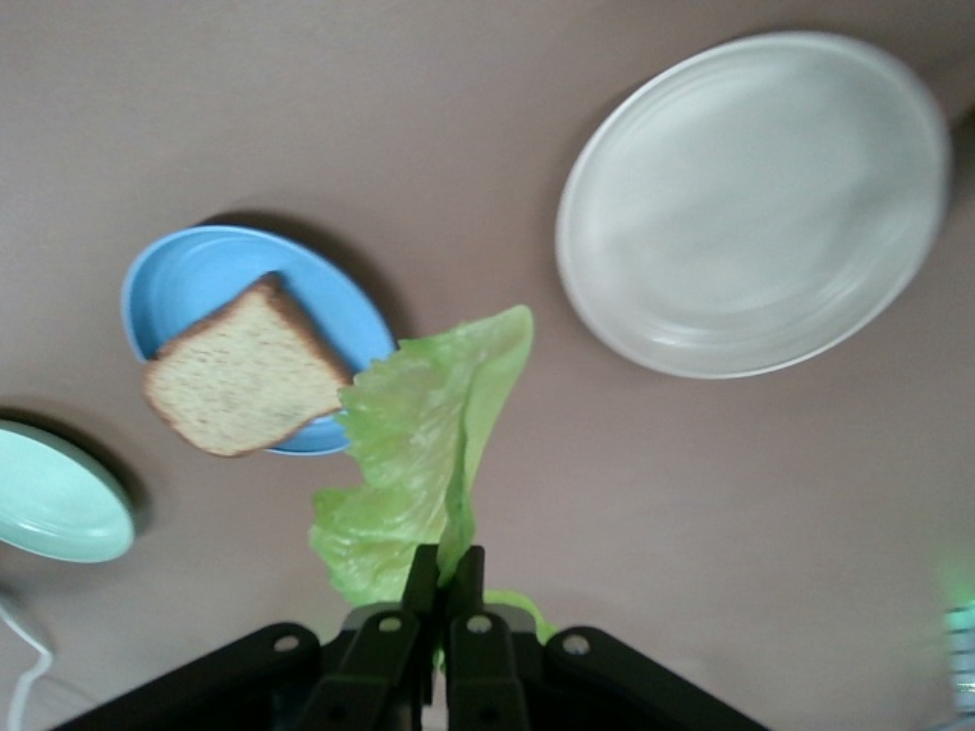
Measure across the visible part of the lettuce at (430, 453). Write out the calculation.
Actual span ≈ 4.0 cm
Endpoints: (345, 427), (478, 468)
Span in pixels = √((478 - 345)² + (468 - 427)²) = 139 px
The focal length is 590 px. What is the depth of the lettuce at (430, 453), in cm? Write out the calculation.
Depth = focal length × actual span / span in pixels = 590 × 4.0 / 139 = 17.0 cm
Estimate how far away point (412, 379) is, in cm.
15.8
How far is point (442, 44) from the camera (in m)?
0.308
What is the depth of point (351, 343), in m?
0.423
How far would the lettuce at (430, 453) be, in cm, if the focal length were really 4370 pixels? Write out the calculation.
Depth = focal length × actual span / span in pixels = 4370 × 4.0 / 139 = 125.8 cm
